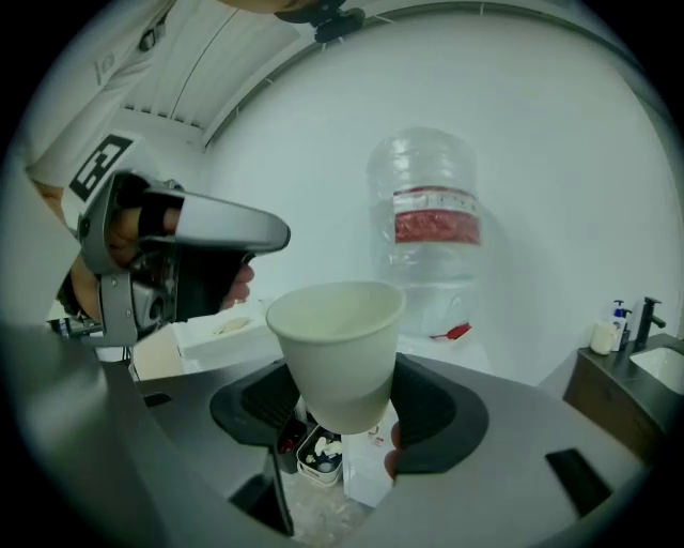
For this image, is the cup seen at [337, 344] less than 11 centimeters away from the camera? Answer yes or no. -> yes
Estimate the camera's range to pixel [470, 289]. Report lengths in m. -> 0.245 meters
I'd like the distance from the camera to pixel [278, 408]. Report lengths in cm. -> 6.6 centimeters
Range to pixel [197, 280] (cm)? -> 9.4 centimeters
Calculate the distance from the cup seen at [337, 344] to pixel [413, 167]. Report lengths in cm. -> 32.4 centimeters
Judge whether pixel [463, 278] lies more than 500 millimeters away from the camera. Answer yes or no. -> no
